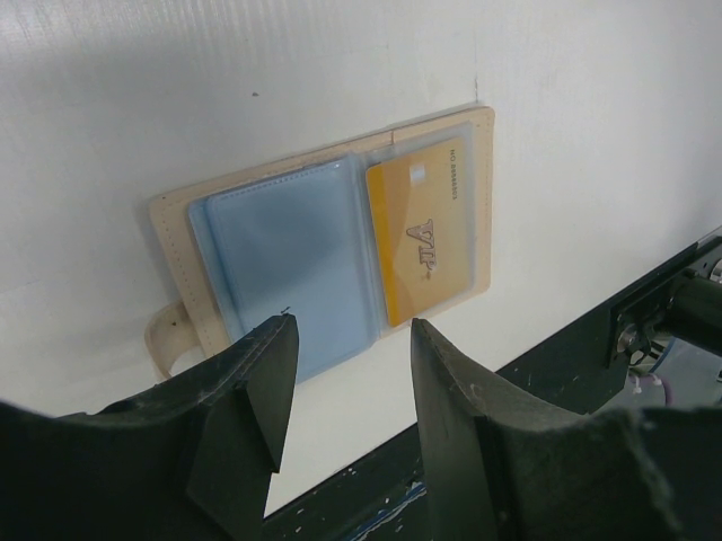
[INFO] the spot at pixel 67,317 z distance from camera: 14.8cm
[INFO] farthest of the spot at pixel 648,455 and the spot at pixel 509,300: the spot at pixel 509,300
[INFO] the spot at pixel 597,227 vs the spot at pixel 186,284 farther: the spot at pixel 597,227
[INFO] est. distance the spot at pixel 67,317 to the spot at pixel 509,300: 23.9cm
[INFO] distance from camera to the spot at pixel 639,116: 28.8cm
